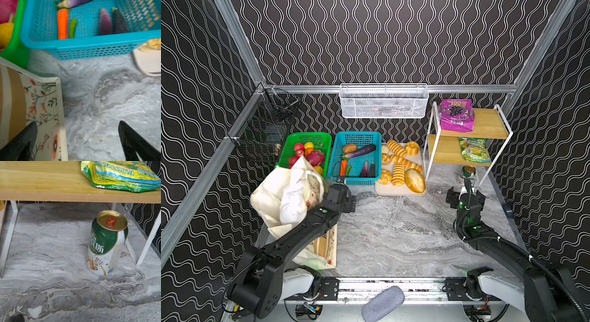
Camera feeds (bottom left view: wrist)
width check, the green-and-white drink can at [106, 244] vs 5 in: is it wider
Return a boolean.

False

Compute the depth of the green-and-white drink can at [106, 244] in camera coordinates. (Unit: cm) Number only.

24.5

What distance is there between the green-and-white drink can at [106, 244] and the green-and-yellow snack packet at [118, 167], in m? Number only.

0.112

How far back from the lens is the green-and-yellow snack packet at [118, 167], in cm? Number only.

21.4

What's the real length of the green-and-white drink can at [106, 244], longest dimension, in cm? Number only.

11.9

